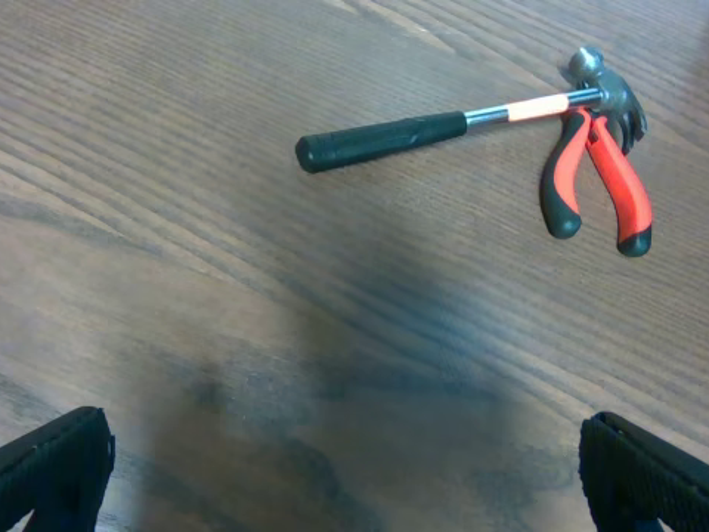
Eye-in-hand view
[request] Distance to the spot at pixel [275, 423] exceeds distance to the spot at pixel [689, 463] by how much?
[reply] 9.7 cm
[request] Check which of the spot at pixel [42, 452] and the spot at pixel [183, 452] is farther from the camera.
[reply] The spot at pixel [183, 452]
[request] What's the distance from my viewpoint to the spot at pixel [132, 489]?
[reply] 15.2 cm
[request] Looking at this photo, what's the depth of the spot at pixel [121, 413]?
[reply] 16.2 cm
[request] Depth to the spot at pixel [139, 492], please.
[reply] 15.2 cm
[request] How far is it from the spot at pixel [689, 463] over to the spot at pixel [275, 423]?
[reply] 12.7 cm
